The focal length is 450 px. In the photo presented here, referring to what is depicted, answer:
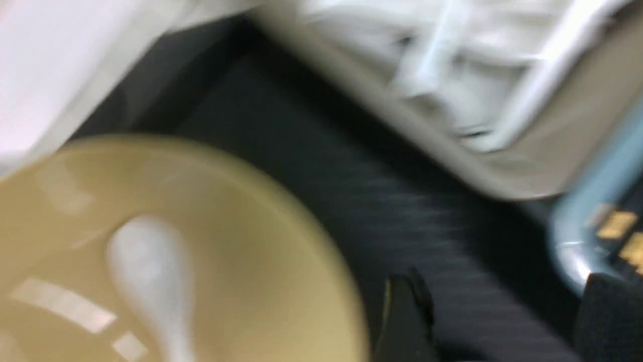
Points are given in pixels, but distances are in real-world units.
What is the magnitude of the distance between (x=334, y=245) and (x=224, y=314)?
8.3 cm

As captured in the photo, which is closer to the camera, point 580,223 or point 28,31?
point 580,223

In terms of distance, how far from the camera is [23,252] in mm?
268

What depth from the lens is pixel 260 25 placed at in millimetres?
292

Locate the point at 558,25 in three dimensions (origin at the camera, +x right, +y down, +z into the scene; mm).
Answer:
(121, -87, 243)

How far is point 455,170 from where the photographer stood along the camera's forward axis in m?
0.299

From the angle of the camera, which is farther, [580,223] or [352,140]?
[352,140]

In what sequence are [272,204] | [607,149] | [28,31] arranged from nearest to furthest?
1. [607,149]
2. [272,204]
3. [28,31]

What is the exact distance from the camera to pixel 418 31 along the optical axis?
9.96 inches

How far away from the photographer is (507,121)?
250 millimetres

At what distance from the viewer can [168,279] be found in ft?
0.964

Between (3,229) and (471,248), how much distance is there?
28.1 centimetres

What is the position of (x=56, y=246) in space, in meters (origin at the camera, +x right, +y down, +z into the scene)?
(-0.165, 0.034, 0.275)

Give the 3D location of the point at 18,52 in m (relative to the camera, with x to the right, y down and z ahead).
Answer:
(-0.209, -0.092, 0.305)

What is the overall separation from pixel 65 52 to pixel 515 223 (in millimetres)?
315

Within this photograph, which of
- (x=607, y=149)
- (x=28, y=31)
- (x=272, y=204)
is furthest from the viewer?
(x=28, y=31)

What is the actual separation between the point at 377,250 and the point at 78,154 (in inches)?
7.36

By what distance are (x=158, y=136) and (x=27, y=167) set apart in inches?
2.95

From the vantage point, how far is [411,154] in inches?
11.85

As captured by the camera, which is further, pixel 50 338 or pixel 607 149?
pixel 50 338

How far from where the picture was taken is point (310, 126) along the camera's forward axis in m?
0.302

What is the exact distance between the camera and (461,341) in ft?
0.994

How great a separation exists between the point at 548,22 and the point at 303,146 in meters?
0.158
